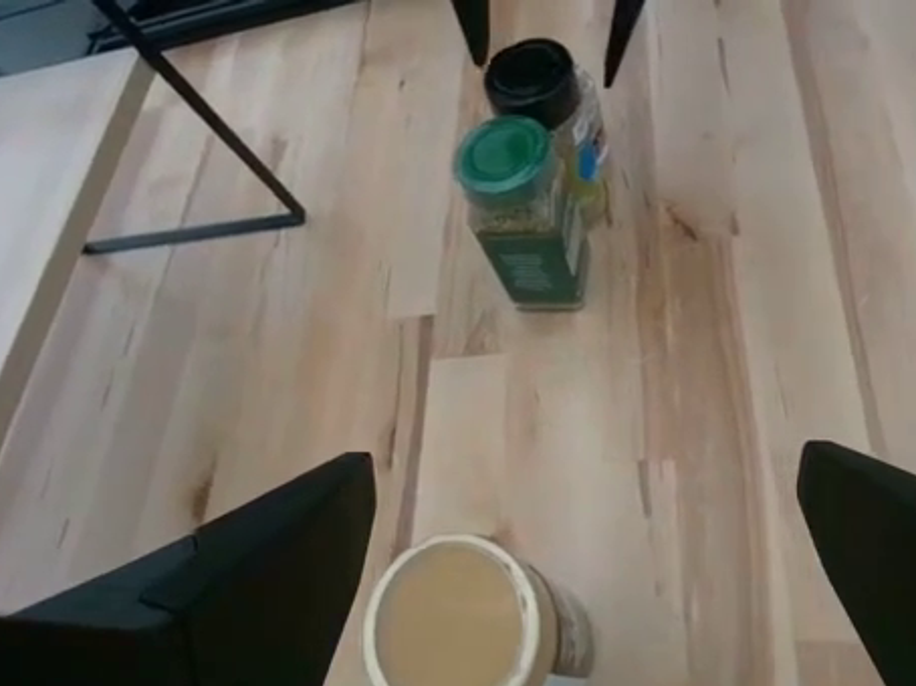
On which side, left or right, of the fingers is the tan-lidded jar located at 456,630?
Left
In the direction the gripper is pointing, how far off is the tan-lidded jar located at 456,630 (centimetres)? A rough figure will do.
Approximately 7 cm
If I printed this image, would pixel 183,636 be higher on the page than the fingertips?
No
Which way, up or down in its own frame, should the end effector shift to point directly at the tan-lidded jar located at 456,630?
Down
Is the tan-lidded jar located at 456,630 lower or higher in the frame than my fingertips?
Lower
